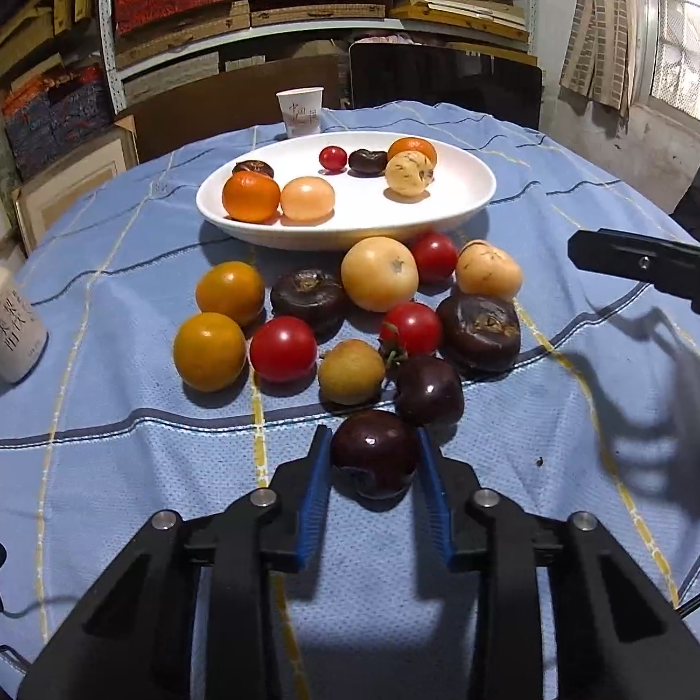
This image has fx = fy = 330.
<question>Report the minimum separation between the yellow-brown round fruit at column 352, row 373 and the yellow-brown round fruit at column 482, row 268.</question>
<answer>6.6 cm.</answer>
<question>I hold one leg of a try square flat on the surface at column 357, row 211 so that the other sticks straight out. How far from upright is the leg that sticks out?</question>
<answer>2°.</answer>
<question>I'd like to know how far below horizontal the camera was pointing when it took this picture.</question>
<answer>51°.</answer>
